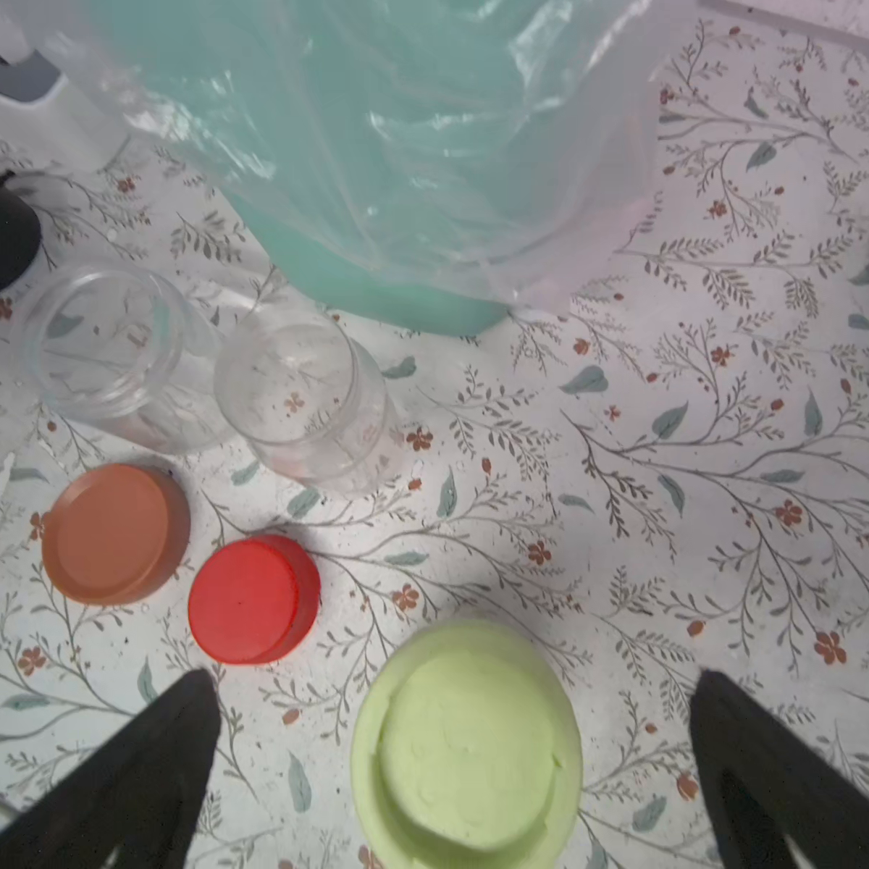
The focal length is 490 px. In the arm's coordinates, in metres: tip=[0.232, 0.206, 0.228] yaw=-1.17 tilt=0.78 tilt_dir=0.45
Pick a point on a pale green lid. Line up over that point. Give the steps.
Pale green lid: at (468, 744)
Spot straight below the gripper: (472, 649)
Offset right in the picture ≈ -0.002 m
Offset up in the picture ≈ -0.030 m
Picture right, in the arm's axes = (cos(yaw), sin(yaw)) = (cos(-1.17), sin(-1.17)) = (0.390, -0.921)
Picture up, in the arm's axes = (-sin(yaw), cos(yaw)) = (0.921, 0.390)
Move = offset right · picture right + offset up · picture up = -0.002 · (0.390, -0.921) + (-0.030) · (0.921, 0.390) = (-0.028, -0.010) m
Goal = tip + move = (0.232, 0.206) + (-0.028, -0.010) = (0.204, 0.196) m
Distance to move = √((-0.028)² + (-0.010)²) = 0.030 m
Lined up before moving (within 0.02 m)? 0.030 ≥ 0.02, so no
